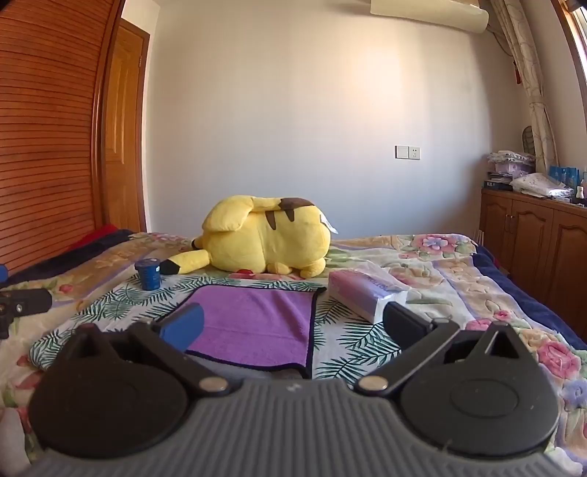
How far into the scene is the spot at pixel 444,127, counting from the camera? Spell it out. one hundred fifty-one centimetres
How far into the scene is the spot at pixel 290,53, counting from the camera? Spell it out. one hundred fifty-two centimetres
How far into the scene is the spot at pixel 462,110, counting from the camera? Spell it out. one hundred forty-five centimetres
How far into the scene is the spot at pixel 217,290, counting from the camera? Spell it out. sixty centimetres
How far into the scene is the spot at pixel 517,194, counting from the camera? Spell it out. one hundred fourteen centimetres
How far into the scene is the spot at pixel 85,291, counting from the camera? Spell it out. fifty-five centimetres
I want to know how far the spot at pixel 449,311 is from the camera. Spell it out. fifty-two centimetres
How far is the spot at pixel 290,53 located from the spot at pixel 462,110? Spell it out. one hundred twenty-four centimetres
